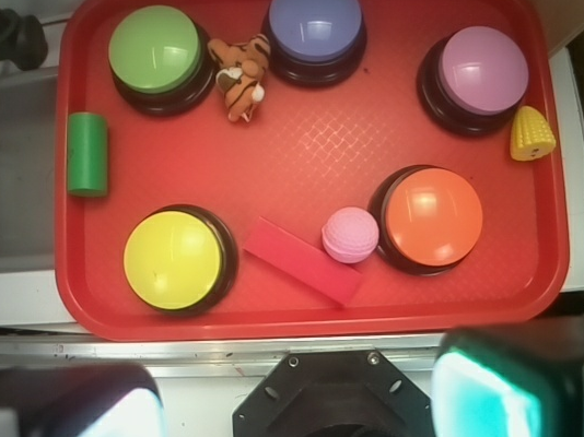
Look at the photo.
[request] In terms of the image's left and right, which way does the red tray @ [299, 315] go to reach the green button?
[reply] left
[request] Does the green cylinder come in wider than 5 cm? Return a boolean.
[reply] false
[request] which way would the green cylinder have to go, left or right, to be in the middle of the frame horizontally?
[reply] right
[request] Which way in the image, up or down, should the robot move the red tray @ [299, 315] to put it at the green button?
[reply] up
